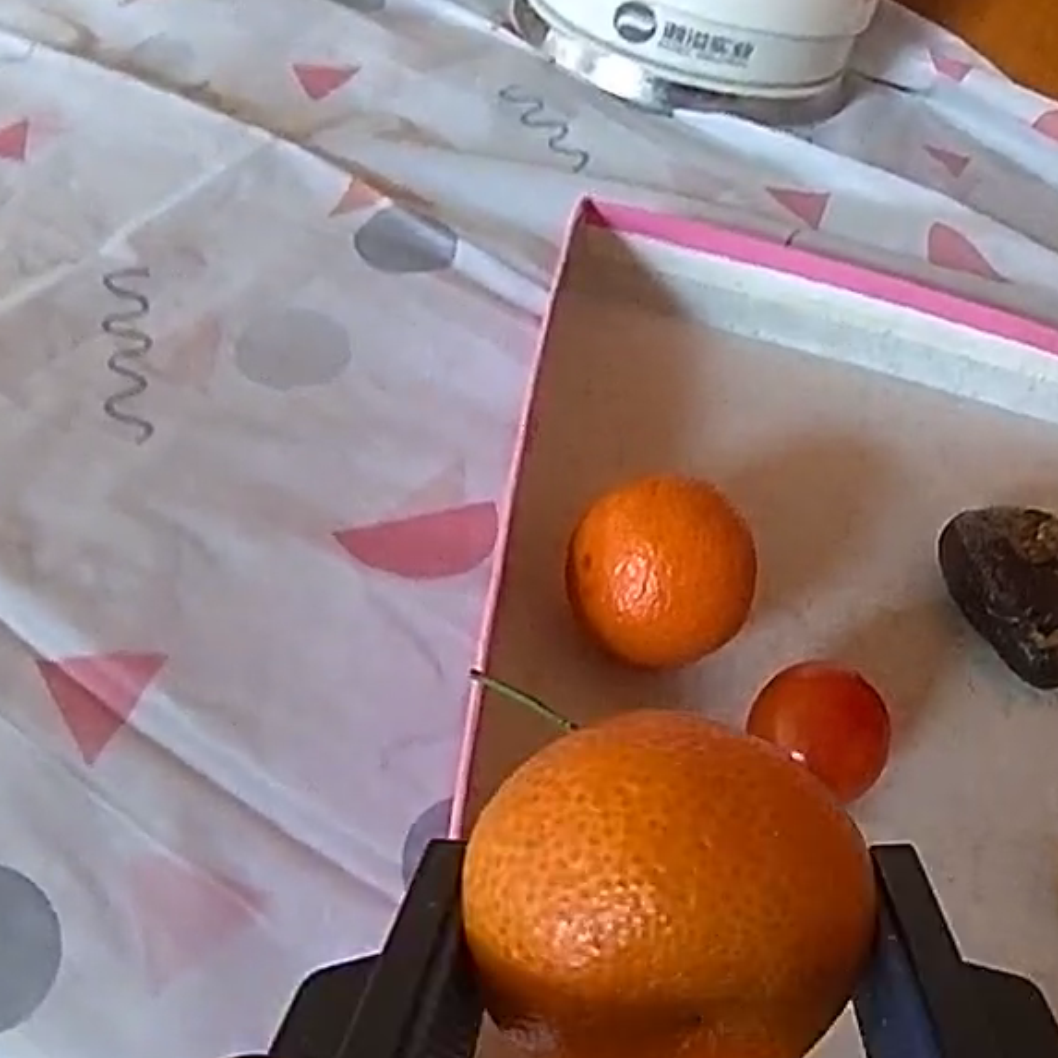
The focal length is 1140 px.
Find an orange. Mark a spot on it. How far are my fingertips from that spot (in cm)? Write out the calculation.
Where the fingertips would meet: at (663, 868), depth ≈ 13.1 cm
Orange: at (667, 905), depth ≈ 9.2 cm
Forward = object depth − fingertip depth = 9.2 − 13.1 = -3.9 cm
Right of the fingertips ≈ 0.0 cm
Down from the fingertips ≈ -0.7 cm
Straight-line distance = √(forward² + right² + down²) = √((-3.9)² + 0.0² + (-0.7)²) = 4.0 cm
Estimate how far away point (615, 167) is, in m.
0.379
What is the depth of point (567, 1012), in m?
0.092
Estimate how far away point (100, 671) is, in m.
0.200
